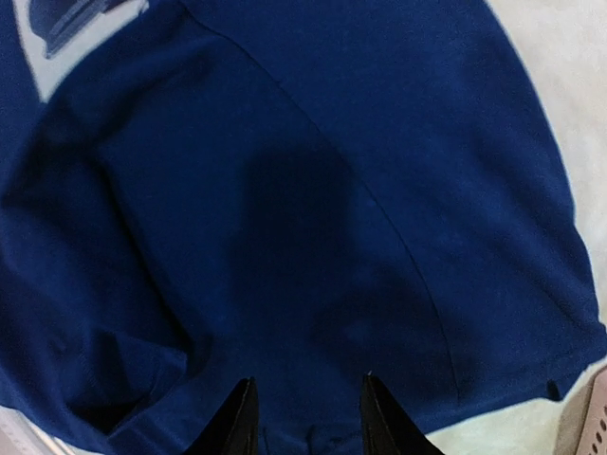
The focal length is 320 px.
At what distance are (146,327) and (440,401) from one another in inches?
5.48

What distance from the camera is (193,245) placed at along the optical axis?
4.75 inches

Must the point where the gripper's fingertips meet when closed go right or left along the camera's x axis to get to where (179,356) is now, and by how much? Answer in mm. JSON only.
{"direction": "left", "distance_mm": 59}

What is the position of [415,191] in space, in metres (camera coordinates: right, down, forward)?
(0.039, -0.013, 0.110)

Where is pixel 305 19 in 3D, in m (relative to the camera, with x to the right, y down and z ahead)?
(0.000, -0.073, 0.098)

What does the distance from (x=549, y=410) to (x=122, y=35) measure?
0.30 m

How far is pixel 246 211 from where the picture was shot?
0.381ft

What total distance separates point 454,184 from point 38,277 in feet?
0.60

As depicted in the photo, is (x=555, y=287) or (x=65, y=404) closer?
(x=555, y=287)

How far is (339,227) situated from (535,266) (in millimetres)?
86

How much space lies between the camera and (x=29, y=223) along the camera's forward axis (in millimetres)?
110

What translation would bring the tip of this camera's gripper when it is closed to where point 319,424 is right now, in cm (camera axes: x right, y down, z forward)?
(0.6, 4.4, 4.5)

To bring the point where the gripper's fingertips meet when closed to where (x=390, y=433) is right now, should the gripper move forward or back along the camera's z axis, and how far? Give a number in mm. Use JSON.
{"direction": "back", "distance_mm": 33}

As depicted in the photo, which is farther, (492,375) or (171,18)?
(492,375)

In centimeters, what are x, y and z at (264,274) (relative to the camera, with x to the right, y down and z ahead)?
(-1.6, 1.8, 12.2)

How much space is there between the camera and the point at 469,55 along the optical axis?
9.6cm

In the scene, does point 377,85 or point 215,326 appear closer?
point 377,85

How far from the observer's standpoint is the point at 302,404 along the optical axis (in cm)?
13.5

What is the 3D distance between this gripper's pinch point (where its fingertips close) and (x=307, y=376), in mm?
40

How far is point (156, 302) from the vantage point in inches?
5.01

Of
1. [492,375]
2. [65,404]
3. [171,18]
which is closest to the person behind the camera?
[171,18]

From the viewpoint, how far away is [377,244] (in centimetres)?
11.6

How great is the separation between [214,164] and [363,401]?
95mm

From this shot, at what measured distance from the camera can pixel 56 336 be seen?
140 mm

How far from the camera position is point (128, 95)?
10.7 centimetres

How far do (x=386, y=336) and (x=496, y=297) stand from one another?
49mm

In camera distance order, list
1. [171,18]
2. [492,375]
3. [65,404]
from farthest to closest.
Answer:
[65,404], [492,375], [171,18]
